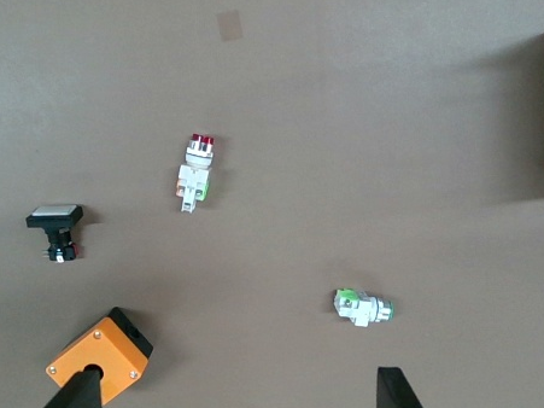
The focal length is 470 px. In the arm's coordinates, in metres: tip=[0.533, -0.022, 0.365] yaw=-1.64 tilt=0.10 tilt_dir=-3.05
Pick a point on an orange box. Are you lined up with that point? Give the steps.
Orange box: pixel (101, 356)
Where the gripper would land: (257, 197)
Offset right in the image ≈ -0.169 m
Offset up in the image ≈ -0.157 m
Image right, in the arm's axes = (cos(yaw), sin(yaw)) = (cos(-1.64), sin(-1.64)) = (-0.069, -0.998)
Image up, in the arm's axes = (-sin(yaw), cos(yaw)) = (0.998, -0.069)
Move = offset right × image right + offset up × image up = -0.169 × (-0.069, -0.998) + (-0.157) × (0.998, -0.069) = (-0.145, 0.179) m
Goal = tip + move = (0.533, -0.022) + (-0.145, 0.179) = (0.388, 0.157) m
Length of the move = √((-0.145)² + 0.179²) = 0.230 m
Lined up (within 0.02 m)? 0.230 ≥ 0.02, so no
